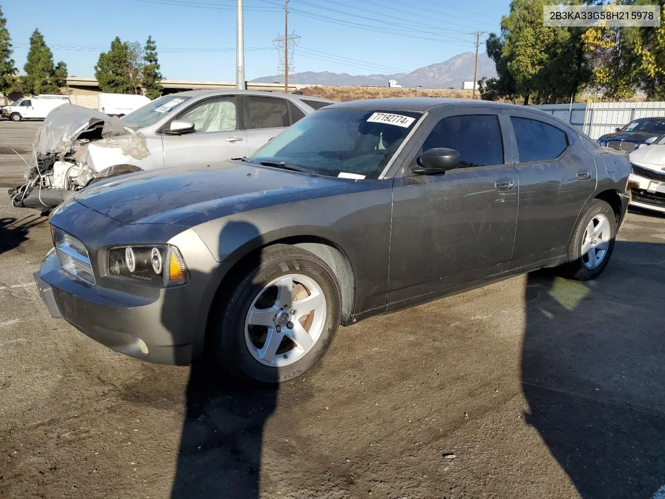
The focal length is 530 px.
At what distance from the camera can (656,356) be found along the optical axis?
365 cm

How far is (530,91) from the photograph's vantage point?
42.4 m

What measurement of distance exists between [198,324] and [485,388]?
1.72m

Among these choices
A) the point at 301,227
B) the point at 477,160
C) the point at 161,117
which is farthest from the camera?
the point at 161,117

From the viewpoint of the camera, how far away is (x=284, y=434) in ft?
8.67

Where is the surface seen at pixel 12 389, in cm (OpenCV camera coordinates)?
(-182, 79, 299)

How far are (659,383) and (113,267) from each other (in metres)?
3.31

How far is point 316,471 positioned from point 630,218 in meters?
8.36

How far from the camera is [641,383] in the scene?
10.7 ft

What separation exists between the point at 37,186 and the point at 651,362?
666 cm

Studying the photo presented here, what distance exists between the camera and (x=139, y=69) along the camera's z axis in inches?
2296

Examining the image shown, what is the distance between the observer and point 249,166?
3.91m

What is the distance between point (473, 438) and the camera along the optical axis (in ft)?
8.72

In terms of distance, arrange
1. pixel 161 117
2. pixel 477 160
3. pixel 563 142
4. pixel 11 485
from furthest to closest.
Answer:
pixel 161 117 → pixel 563 142 → pixel 477 160 → pixel 11 485

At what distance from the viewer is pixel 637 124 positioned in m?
13.9

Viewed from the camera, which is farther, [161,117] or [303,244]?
[161,117]

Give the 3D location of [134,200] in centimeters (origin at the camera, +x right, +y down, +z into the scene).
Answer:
(-116, -29, 309)

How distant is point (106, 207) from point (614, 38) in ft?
111

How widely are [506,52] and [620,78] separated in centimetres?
1860

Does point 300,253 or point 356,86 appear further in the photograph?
point 356,86

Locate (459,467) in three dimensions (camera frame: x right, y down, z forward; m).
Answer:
(0.59, 1.01, 2.44)

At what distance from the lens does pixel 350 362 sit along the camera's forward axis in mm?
3441
